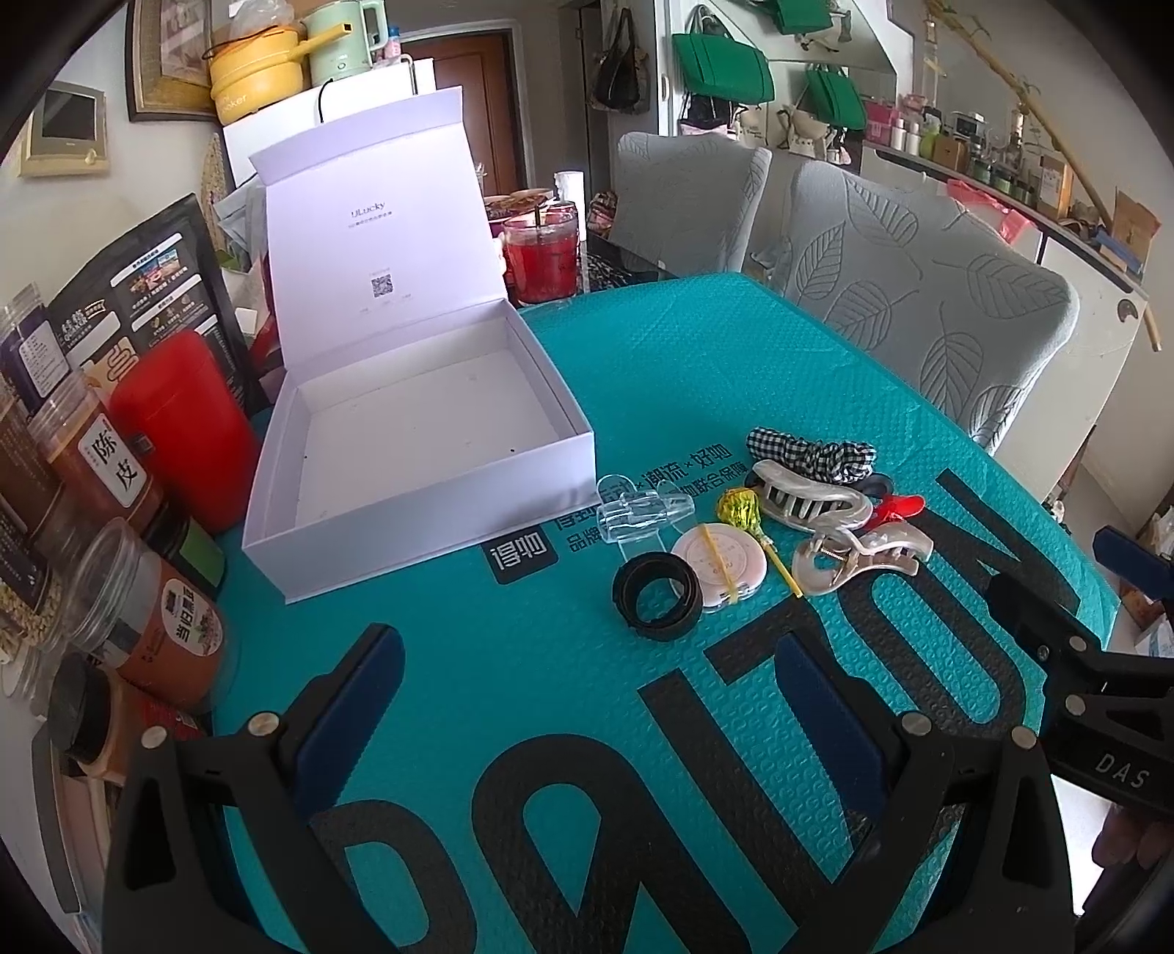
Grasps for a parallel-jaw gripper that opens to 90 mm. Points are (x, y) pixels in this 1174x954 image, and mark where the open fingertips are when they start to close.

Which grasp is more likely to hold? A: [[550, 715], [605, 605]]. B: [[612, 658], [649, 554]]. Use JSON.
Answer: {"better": "B", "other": "finger_hits_object"}

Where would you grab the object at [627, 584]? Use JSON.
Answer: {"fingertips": [[592, 600], [717, 617]]}

